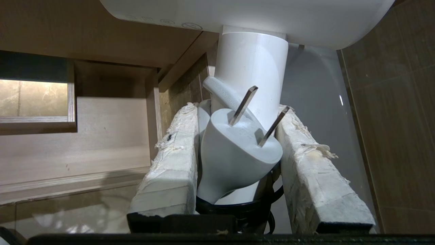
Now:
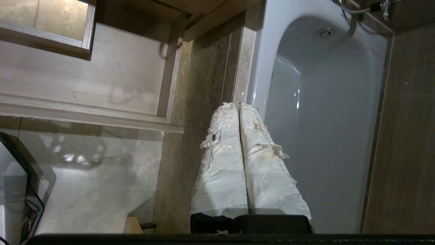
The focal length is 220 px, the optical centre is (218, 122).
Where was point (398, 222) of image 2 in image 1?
[409, 203]
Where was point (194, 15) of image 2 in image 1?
[163, 68]
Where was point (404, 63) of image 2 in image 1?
[356, 59]
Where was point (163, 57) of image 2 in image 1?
[144, 111]
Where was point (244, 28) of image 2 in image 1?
[209, 67]
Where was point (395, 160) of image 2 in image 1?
[383, 144]
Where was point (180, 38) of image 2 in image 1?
[155, 90]
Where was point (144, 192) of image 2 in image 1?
out of view
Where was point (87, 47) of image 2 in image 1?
[72, 120]
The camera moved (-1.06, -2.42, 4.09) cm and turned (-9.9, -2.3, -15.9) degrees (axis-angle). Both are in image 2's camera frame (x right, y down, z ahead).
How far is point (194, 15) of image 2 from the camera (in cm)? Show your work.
Match in image 1: (163, 68)
Lens distortion: small
Without the rotation = (163, 68) rotated by (9.9, 2.3, 15.9) degrees = (192, 14)
Shift in x = 192 - 194 = -2 px, too small to triangulate
Depth: about 70.4 cm
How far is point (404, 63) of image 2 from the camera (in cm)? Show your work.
Match in image 1: (356, 59)
Lens distortion: small
Without the rotation = (356, 59) rotated by (9.9, 2.3, 15.9) degrees = (395, 60)
Shift in x = 395 - 404 = -9 px, too small to triangulate
Depth: about 100.4 cm
